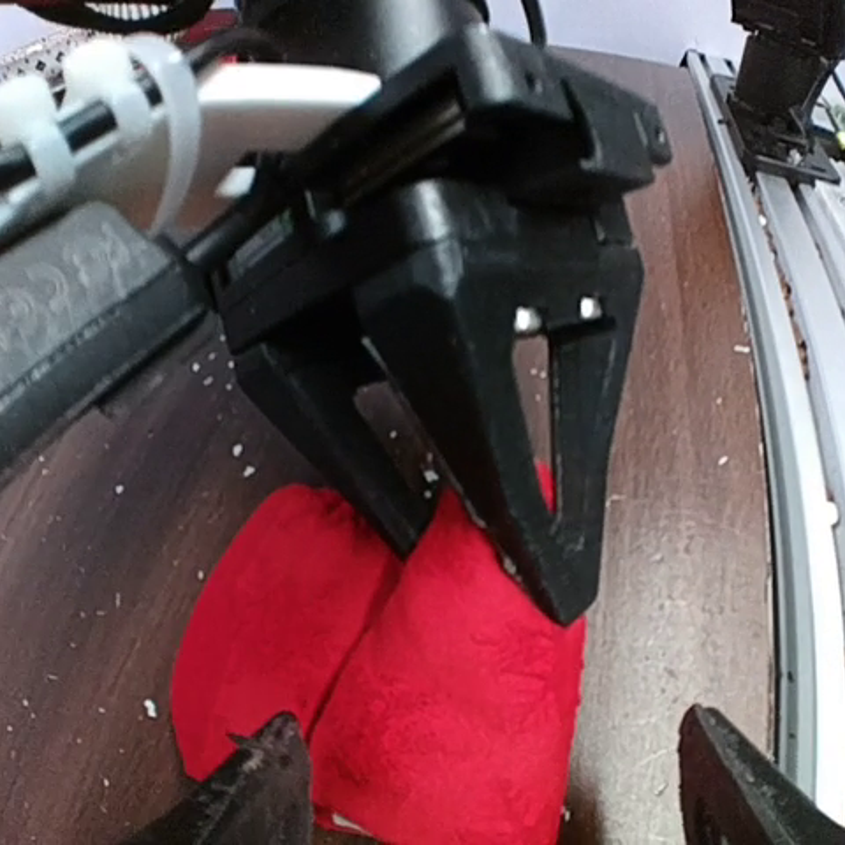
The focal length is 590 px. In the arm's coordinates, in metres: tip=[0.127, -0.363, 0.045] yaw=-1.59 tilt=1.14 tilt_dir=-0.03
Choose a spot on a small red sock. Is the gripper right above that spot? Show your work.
Small red sock: at (442, 738)
Going straight down, the gripper lands at: (493, 742)
Offset right in the image: about -0.009 m
Offset up in the image: about 0.001 m
Image right, in the arm's axes = (cos(yaw), sin(yaw)) = (cos(-1.59), sin(-1.59)) = (-0.019, -1.000)
Image up, in the arm's axes = (-sin(yaw), cos(yaw)) = (1.000, -0.019)
Move = offset right * image right + offset up * image up = -0.009 * (-0.019, -1.000) + 0.001 * (1.000, -0.019) = (0.001, 0.009) m
Goal = tip + move = (0.127, -0.363) + (0.001, 0.009) = (0.128, -0.354) m
Distance to move = sqrt(0.001^2 + 0.009^2) = 0.009 m
Lined up (within 0.02 m)? 0.009 < 0.02, so yes
